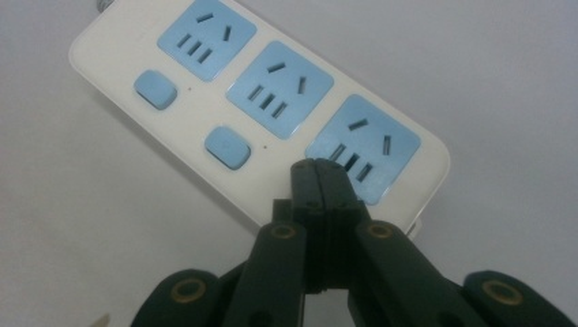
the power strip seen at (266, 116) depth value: 5 in
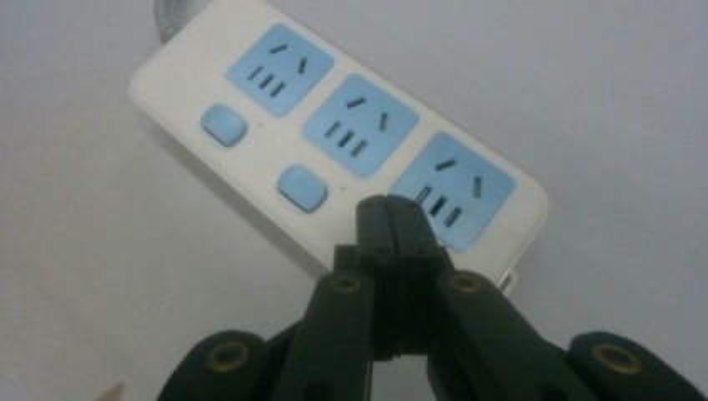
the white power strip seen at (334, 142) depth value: 5 in
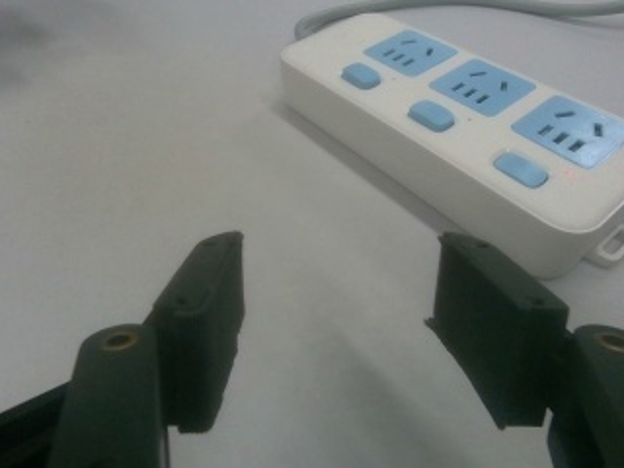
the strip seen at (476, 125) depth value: 7 in
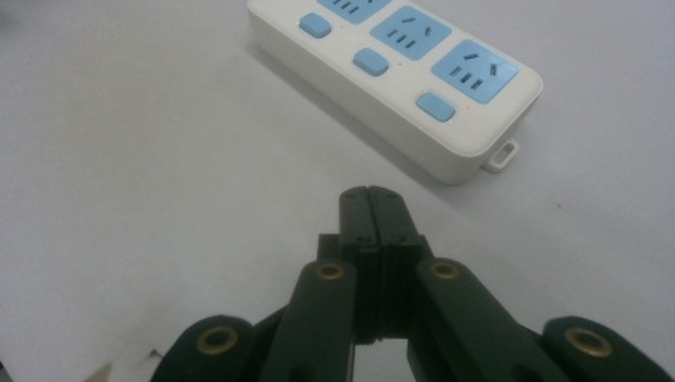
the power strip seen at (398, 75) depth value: 7 in
